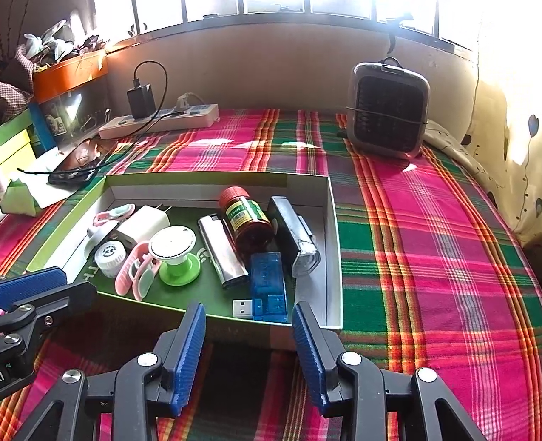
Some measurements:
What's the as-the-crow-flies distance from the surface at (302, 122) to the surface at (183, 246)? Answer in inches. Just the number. 14.5
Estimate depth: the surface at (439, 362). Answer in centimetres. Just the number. 13.1
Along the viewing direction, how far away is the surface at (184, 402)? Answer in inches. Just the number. 2.6
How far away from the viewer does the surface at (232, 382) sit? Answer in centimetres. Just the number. 13.0
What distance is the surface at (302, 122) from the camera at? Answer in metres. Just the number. 0.455
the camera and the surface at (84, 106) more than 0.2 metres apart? Yes
